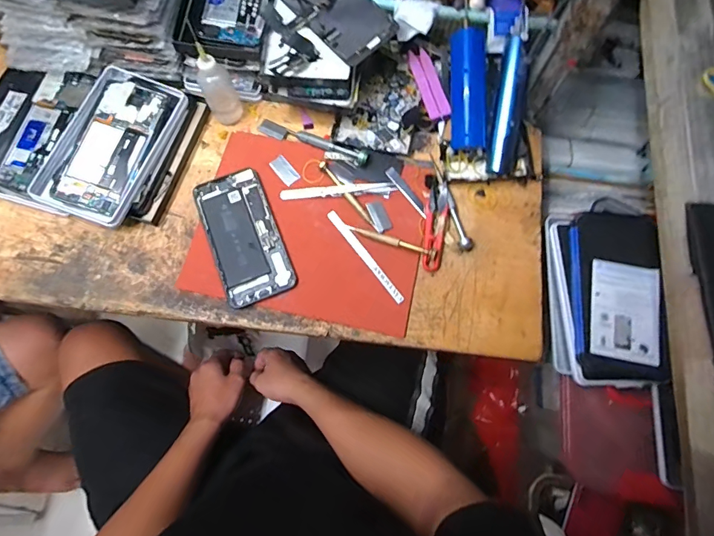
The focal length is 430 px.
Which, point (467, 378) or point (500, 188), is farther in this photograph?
point (467, 378)

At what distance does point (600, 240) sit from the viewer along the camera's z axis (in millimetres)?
464

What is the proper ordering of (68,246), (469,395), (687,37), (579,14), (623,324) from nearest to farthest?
(687,37)
(579,14)
(623,324)
(68,246)
(469,395)

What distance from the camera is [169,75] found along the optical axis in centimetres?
52.8

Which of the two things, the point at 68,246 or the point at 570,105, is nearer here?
the point at 68,246

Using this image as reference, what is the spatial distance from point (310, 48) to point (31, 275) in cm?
40.2

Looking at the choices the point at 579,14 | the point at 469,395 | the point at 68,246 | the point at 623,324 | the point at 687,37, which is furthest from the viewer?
the point at 469,395

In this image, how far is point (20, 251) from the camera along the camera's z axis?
487 millimetres

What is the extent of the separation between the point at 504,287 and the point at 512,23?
0.30 metres

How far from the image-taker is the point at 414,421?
583mm

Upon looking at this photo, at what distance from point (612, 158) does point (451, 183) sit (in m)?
0.28

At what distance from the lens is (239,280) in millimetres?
470

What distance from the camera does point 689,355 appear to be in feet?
0.82

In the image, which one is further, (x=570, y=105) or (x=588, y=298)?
(x=570, y=105)

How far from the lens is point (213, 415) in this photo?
0.61m

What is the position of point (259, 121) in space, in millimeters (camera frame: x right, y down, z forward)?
(-121, -183, 531)

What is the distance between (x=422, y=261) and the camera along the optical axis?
47.8cm

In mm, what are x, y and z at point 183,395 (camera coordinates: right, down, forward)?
(-257, 188, 651)

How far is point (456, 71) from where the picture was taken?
482mm

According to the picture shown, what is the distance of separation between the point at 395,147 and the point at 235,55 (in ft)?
0.69

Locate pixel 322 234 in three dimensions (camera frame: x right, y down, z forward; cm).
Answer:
(-3.9, -3.9, 48.5)

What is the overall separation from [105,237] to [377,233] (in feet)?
1.02

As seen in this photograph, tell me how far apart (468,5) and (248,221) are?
1.147ft
